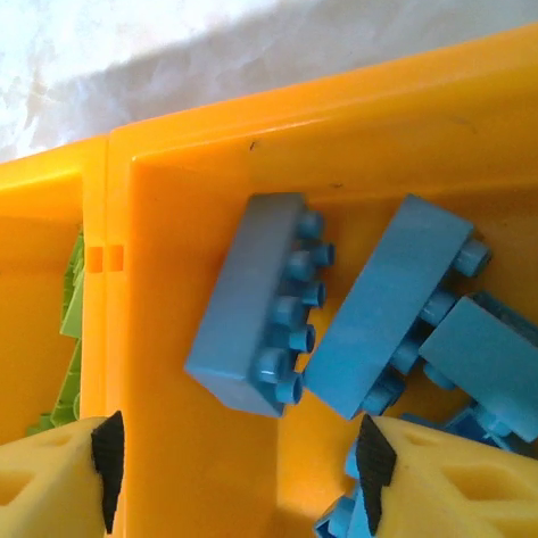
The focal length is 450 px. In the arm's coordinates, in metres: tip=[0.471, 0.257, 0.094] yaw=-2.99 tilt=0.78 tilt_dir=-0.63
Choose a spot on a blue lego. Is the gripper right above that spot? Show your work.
Blue lego: at (255, 330)
Where the gripper would land: (325, 399)
Error right in the picture ≈ -0.013 m
Error up in the picture ≈ 0.021 m
Picture right, in the arm's axes = (cos(yaw), sin(yaw)) = (cos(-2.99), sin(-2.99)) = (-0.989, -0.151)
Picture up, in the arm's axes = (-sin(yaw), cos(yaw)) = (0.151, -0.989)
Move = error right · picture right + error up · picture up = -0.013 · (-0.989, -0.151) + 0.021 · (0.151, -0.989) = (0.016, -0.019) m
Target = tip + move = (0.471, 0.257) + (0.016, -0.019) = (0.487, 0.238) m
Distance to move = √(0.016² + (-0.019)²) = 0.025 m
Lined up (within 0.02 m)? 0.025 ≥ 0.02, so no
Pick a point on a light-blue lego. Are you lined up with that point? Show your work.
Light-blue lego: at (523, 378)
Where the gripper would land: (325, 399)
Error right in the picture ≈ 0.049 m
Error up in the picture ≈ 0.011 m
Picture right, in the arm's axes = (cos(yaw), sin(yaw)) = (cos(-2.99), sin(-2.99)) = (-0.989, -0.151)
Picture up, in the arm's axes = (-sin(yaw), cos(yaw)) = (0.151, -0.989)
Move = error right · picture right + error up · picture up = 0.049 · (-0.989, -0.151) + 0.011 · (0.151, -0.989) = (-0.047, -0.018) m
Target = tip + move = (0.471, 0.257) + (-0.047, -0.018) = (0.424, 0.239) m
Distance to move = √((-0.047)² + (-0.018)²) = 0.050 m
Lined up (within 0.02 m)? 0.050 ≥ 0.02, so no
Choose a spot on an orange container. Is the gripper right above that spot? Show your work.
Orange container: at (482, 127)
Where the gripper would land: (325, 399)
Error right in the picture ≈ 0.045 m
Error up in the picture ≈ 0.063 m
Picture right, in the arm's axes = (cos(yaw), sin(yaw)) = (cos(-2.99), sin(-2.99)) = (-0.989, -0.151)
Picture up, in the arm's axes = (-sin(yaw), cos(yaw)) = (0.151, -0.989)
Move = error right · picture right + error up · picture up = 0.045 · (-0.989, -0.151) + 0.063 · (0.151, -0.989) = (-0.035, -0.069) m
Target = tip + move = (0.471, 0.257) + (-0.035, -0.069) = (0.436, 0.188) m
Distance to move = √((-0.035)² + (-0.069)²) = 0.077 m
Lined up (within 0.02 m)? 0.077 ≥ 0.02, so no
